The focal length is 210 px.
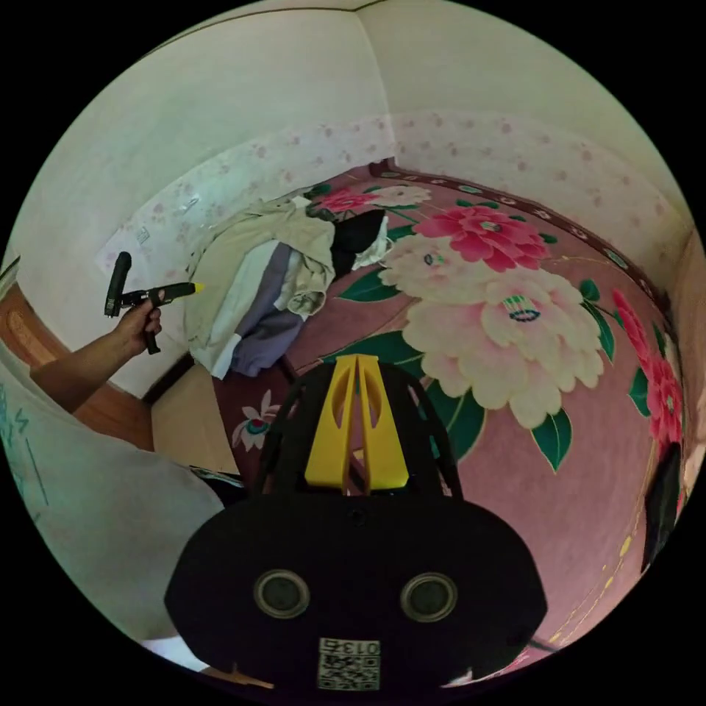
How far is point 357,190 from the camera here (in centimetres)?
126.8

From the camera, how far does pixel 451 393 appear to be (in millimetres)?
388

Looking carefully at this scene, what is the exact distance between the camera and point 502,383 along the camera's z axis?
0.373 metres

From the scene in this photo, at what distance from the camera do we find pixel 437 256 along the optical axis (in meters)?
0.653

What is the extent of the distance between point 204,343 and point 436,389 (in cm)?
65.1

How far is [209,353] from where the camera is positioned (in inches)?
20.91

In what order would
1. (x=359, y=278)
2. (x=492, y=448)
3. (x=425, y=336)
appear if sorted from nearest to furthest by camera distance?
(x=492, y=448) < (x=425, y=336) < (x=359, y=278)

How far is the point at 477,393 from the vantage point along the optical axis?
0.375 meters

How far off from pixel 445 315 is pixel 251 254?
648 mm

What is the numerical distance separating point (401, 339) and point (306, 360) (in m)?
0.249

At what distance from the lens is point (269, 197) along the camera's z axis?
1.238 meters

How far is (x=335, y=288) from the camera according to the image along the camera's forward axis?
654mm

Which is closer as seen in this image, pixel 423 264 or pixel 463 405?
pixel 463 405

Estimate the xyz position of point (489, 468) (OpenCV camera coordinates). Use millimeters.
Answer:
(247, 198, 298)

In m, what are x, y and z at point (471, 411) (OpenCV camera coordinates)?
(0.233, 0.103, 0.363)

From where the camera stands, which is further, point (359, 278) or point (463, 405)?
point (359, 278)

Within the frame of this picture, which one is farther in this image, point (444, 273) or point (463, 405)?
point (444, 273)

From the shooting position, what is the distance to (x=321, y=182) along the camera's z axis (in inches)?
52.91

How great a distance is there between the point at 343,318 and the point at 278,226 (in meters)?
0.503

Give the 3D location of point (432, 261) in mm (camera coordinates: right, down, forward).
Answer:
(274, -340, 643)

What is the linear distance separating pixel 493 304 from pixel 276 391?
644mm

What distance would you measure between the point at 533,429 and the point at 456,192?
1476 mm

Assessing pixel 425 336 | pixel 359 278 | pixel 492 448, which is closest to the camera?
pixel 492 448
